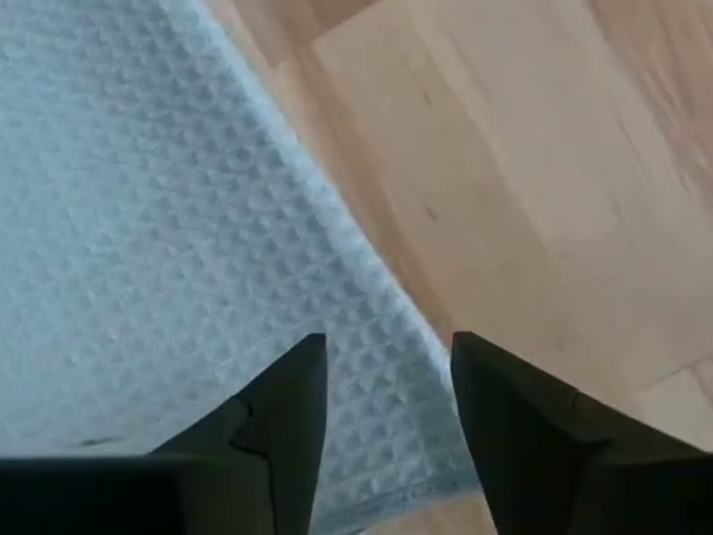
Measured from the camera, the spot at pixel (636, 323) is 14.1cm away.
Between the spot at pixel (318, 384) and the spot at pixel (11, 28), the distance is 15.7cm.
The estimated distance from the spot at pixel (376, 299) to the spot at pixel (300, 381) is 6.3cm.
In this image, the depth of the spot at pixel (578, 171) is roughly 14.2cm.
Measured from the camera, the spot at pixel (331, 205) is 14.3cm away.
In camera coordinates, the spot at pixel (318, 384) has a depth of 9.0cm.
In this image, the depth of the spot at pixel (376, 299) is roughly 14.0cm.
